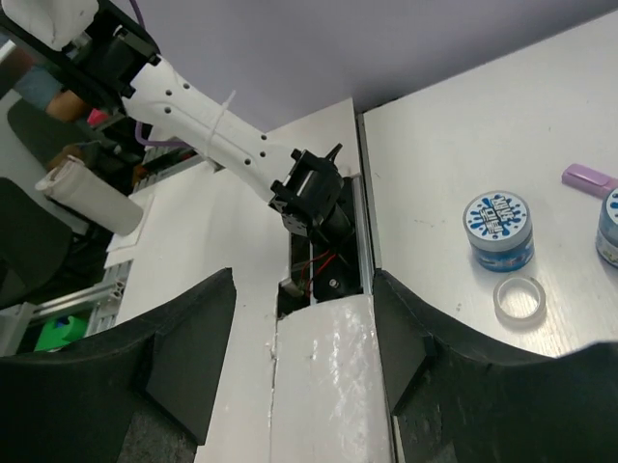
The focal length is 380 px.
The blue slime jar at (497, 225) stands seventy millimetres high.
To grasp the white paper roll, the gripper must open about eighty-one millimetres.
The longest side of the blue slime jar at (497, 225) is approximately eighty-seven millimetres.
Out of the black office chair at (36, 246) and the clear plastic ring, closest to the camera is the clear plastic ring.
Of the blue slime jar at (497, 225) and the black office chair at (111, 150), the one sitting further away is the black office chair.
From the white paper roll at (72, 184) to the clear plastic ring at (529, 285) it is seven hundred seventy-one millimetres.
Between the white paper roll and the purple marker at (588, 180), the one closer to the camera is the purple marker.
